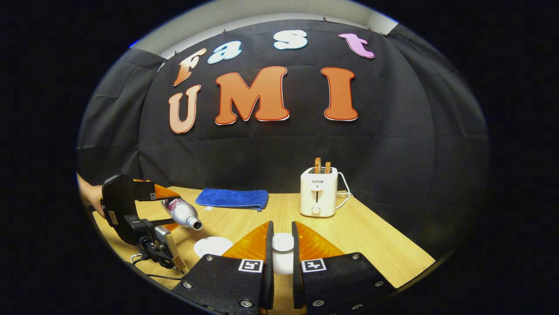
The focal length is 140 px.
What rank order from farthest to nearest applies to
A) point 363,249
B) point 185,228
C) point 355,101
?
point 355,101 > point 185,228 > point 363,249

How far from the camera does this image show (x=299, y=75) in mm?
512

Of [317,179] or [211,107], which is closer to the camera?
[317,179]

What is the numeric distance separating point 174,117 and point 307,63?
32.47 inches

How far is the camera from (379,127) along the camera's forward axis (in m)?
0.495

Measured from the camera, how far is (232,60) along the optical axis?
54.2cm

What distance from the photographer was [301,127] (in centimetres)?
57.2

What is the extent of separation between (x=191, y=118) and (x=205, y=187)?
450 millimetres

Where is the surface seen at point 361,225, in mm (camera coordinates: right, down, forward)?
(237, 215, 317)

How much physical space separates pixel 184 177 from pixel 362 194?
39.14 inches

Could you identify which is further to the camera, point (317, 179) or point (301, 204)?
point (301, 204)

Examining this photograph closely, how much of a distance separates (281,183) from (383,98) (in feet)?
2.236

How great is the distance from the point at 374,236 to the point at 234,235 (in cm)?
38.7

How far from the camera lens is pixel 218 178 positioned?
67.7cm

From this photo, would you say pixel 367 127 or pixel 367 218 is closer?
pixel 367 218

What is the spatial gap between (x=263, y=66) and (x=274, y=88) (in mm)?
169

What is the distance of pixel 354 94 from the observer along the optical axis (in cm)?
48.3

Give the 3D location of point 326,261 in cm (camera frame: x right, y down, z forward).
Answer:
(2.9, 7.3, 6.4)

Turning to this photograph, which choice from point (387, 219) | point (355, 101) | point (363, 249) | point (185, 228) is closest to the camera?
point (363, 249)

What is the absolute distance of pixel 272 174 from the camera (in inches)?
25.15

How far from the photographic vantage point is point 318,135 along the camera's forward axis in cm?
57.0

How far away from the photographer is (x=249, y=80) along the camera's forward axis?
55.3cm

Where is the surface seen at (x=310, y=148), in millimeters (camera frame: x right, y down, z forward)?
(131, -62, 590)
